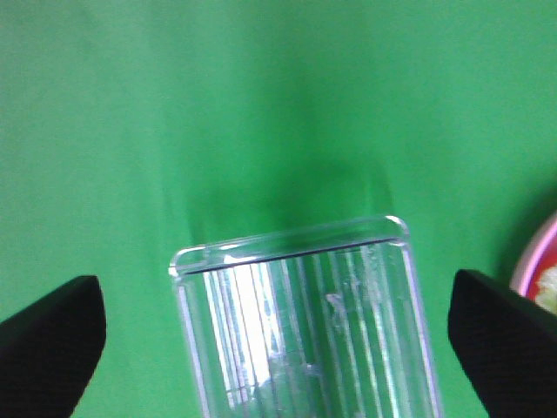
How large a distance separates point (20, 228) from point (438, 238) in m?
0.278

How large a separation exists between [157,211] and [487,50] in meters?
0.243

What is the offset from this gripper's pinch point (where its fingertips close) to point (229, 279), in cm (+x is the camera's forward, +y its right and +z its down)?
(16.7, -3.2, 2.8)

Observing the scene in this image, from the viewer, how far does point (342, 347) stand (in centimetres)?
28.9

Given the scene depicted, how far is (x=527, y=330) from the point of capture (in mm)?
89

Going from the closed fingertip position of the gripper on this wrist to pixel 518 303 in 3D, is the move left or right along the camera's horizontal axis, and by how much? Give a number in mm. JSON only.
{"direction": "right", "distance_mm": 55}

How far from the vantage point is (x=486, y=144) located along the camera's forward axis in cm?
28.7

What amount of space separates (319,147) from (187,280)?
12.6cm

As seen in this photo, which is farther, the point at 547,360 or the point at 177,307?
the point at 177,307

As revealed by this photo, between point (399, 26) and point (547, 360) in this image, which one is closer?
point (547, 360)

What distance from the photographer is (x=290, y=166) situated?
11.32 inches

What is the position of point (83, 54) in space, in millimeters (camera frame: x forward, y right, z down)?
(285, -127, -89)

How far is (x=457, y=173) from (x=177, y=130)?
189 mm

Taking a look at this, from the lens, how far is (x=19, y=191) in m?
0.287

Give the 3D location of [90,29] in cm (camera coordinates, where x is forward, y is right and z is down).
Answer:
(28.5, -12.3, -10.5)

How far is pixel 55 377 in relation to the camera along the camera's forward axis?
0.315 feet

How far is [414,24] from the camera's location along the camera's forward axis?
11.23 inches

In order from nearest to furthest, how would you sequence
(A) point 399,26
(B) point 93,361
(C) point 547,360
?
(C) point 547,360
(B) point 93,361
(A) point 399,26

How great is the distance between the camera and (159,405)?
29.1 cm

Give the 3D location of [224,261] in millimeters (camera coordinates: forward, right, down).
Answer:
(288, -35, 48)

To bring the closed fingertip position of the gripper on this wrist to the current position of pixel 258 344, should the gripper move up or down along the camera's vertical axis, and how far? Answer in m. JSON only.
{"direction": "down", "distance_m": 0.072}

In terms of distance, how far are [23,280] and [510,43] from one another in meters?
0.358

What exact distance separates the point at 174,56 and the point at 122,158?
0.076 m

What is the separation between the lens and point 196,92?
28.6 cm

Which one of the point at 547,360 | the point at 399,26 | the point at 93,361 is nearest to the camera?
the point at 547,360

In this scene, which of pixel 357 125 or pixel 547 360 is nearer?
pixel 547 360

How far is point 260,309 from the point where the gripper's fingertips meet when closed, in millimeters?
175
